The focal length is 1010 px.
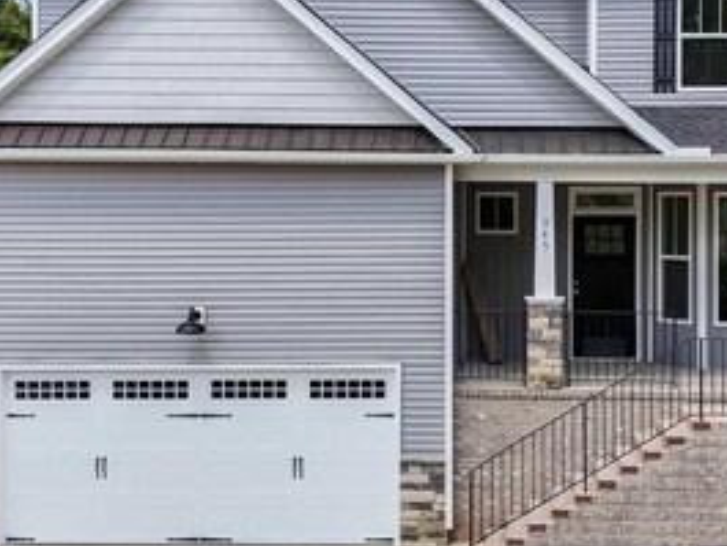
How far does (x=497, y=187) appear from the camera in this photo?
13.6 metres

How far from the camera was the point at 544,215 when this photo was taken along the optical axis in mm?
11651

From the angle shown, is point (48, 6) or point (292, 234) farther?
point (48, 6)

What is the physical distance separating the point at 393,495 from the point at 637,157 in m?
4.74

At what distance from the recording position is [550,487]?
11.3 m

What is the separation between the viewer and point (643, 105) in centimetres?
1324

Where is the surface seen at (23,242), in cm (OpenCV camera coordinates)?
(-374, -35, 1159)

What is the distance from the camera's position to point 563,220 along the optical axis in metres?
13.5

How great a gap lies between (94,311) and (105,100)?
2376 mm

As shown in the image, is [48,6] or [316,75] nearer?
[316,75]

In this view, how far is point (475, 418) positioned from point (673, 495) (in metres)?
2.37

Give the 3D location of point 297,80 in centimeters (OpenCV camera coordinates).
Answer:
(-73, -219, 1146)

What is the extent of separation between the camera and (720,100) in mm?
13105

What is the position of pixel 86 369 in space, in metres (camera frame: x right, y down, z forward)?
(-3.06, 1.06, 11.66)

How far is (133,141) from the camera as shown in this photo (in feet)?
37.2

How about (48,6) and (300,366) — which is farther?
(48,6)

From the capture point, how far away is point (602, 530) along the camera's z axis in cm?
1044

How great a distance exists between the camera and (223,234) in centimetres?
1151

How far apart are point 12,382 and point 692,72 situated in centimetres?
933

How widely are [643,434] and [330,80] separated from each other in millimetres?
5325

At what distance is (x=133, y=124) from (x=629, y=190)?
252 inches
